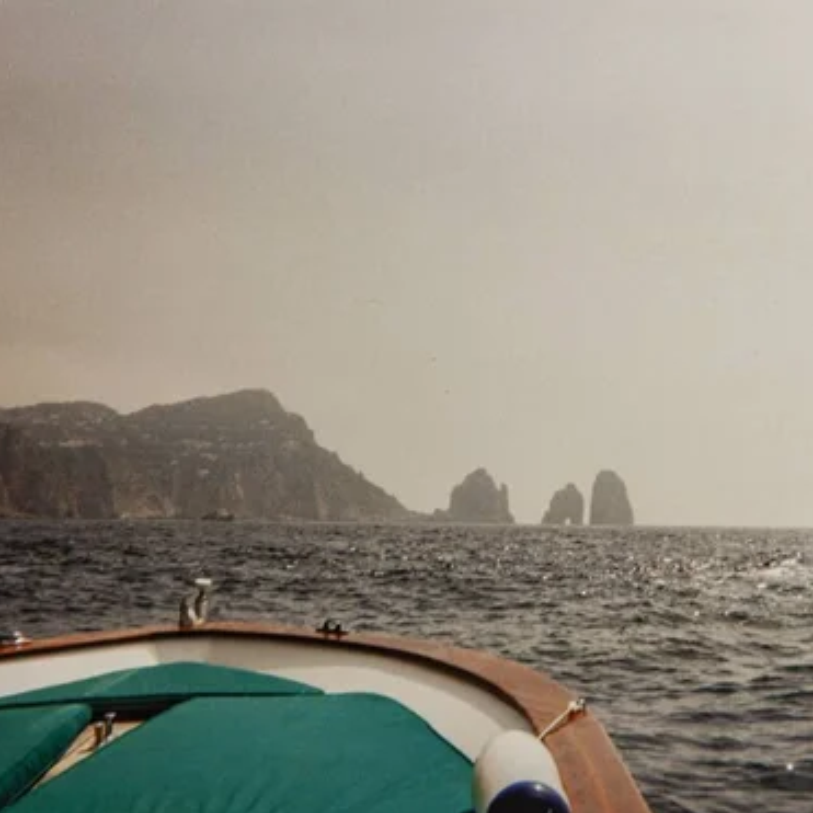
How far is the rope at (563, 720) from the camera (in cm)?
415.6
